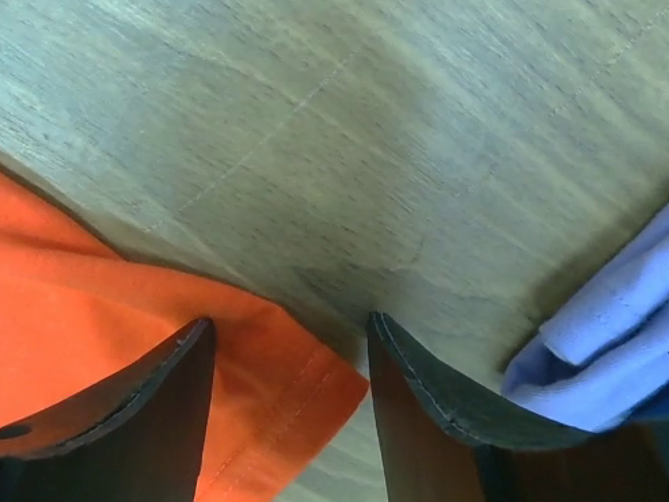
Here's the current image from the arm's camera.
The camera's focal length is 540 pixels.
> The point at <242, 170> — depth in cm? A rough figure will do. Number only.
13
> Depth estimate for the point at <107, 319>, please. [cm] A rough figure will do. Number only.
15
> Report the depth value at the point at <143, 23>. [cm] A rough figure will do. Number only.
12
